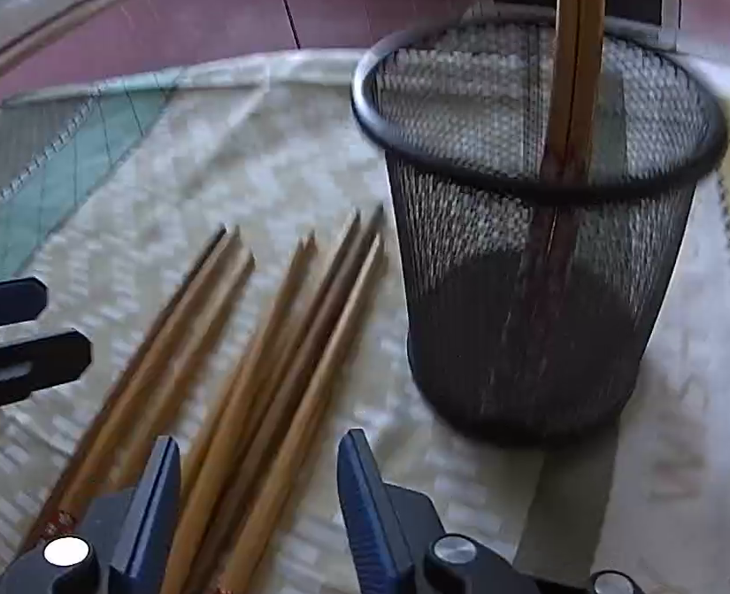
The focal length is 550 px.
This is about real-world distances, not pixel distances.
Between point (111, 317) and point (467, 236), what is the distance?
0.174 meters

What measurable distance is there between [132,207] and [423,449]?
206mm

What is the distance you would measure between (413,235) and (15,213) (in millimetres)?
296

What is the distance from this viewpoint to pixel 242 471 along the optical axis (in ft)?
0.525

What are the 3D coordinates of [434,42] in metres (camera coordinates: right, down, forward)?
(0.022, -0.070, 0.140)

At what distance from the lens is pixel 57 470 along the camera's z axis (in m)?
0.169

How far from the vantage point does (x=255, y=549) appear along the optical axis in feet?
0.466

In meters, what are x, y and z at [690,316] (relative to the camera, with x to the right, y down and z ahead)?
(0.123, 0.006, 0.177)

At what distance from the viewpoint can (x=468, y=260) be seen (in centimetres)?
11.5

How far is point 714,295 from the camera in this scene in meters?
0.181

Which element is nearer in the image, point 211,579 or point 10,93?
point 211,579

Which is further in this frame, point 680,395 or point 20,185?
point 20,185

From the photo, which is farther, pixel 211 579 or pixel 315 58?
pixel 315 58

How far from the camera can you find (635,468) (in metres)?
0.144

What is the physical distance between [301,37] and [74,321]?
42.70 inches

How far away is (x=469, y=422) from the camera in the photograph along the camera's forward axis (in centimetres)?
15.9

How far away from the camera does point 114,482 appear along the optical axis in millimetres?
162

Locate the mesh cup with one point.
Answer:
(543,272)
